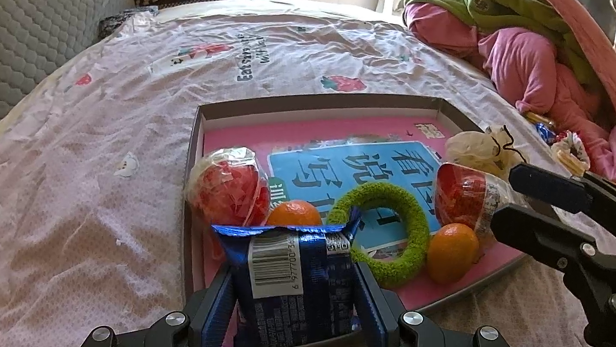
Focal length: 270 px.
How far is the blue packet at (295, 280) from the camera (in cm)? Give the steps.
True span ~ 5.1 cm
Edges: (234, 288), (353, 274)
Span in the image = sqrt((353 - 234)**2 + (288 - 274)**2) = 120 px
Distance from the camera = focal length * true span / span in the image = 270 * 5.1 / 120 = 11.5 cm
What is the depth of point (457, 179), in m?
0.159
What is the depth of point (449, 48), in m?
0.695
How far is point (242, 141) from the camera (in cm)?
24.7
